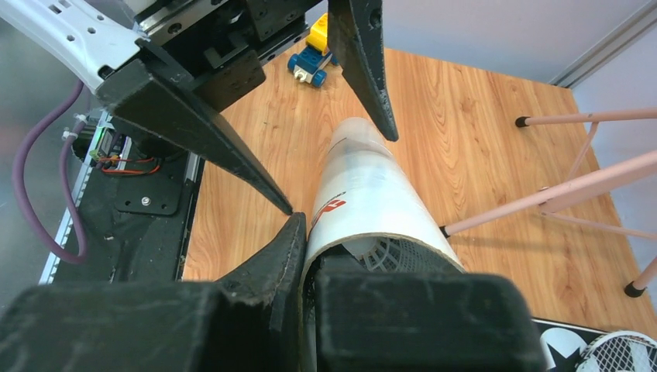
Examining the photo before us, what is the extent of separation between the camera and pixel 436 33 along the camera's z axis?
62.8 cm

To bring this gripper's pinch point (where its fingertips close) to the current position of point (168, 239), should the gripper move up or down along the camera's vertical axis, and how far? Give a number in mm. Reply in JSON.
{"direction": "down", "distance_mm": 48}

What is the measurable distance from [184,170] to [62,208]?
0.137 meters

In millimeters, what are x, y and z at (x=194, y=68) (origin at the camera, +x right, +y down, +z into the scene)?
(-64, -57, 162)

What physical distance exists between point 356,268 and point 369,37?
0.400 feet

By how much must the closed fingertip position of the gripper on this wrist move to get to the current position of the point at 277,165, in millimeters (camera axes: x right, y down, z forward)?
(-60, -44, 318)

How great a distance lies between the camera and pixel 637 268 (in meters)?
0.547

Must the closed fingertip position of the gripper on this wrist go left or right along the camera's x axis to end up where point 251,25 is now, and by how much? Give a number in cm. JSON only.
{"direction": "left", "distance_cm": 2.9}

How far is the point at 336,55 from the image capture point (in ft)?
0.673

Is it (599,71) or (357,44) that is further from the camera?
(599,71)

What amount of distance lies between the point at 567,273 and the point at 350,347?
0.619m

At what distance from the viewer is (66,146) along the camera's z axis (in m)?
0.397

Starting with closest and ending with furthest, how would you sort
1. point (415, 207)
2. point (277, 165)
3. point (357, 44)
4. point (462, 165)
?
point (415, 207) → point (357, 44) → point (277, 165) → point (462, 165)

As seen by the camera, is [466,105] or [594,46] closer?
[466,105]

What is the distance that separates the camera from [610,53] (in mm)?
649

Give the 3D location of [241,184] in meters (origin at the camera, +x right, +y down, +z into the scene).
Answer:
(-0.111, 0.000, 0.442)

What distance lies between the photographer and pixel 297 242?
10.8 cm

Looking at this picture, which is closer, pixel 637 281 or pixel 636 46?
pixel 637 281

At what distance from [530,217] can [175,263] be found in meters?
0.531

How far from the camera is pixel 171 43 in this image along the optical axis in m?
0.143

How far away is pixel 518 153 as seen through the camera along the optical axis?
592 millimetres

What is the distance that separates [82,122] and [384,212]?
46.1 cm

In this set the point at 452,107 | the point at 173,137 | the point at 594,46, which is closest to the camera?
the point at 173,137

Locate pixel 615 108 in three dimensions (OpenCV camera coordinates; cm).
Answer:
(56.5, -14.8, 64.0)

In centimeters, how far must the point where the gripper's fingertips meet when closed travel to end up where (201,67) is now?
9.5

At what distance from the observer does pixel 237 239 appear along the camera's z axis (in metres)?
0.411

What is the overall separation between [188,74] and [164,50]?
0.021 metres
